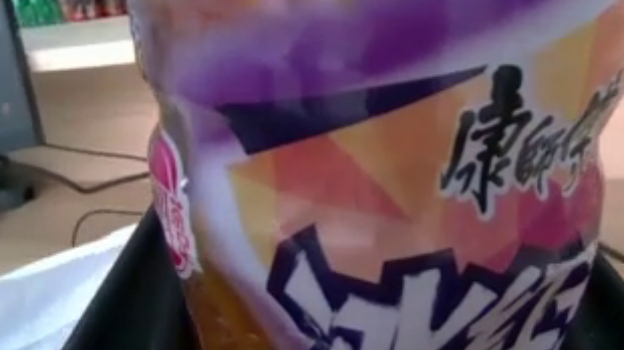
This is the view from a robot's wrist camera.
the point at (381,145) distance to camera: 0.062 m
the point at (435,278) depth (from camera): 0.068 m
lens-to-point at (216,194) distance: 0.070 m
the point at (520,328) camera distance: 0.075 m
